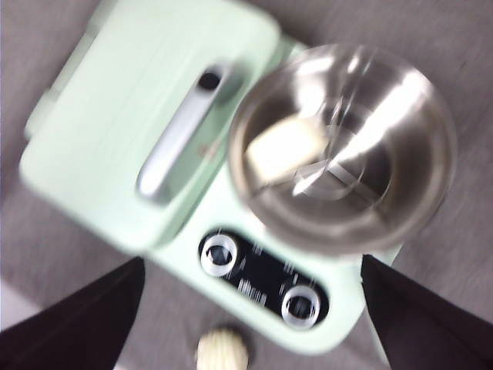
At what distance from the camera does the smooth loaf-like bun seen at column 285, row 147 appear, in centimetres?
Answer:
25.5
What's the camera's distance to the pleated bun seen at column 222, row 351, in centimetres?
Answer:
35.1
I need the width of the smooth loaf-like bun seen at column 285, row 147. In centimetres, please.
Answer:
3.8
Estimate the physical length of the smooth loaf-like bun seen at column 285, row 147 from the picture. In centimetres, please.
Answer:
6.2
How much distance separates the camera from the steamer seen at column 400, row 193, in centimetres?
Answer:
25.2
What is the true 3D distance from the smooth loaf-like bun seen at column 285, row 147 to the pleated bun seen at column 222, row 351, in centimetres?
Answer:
22.5
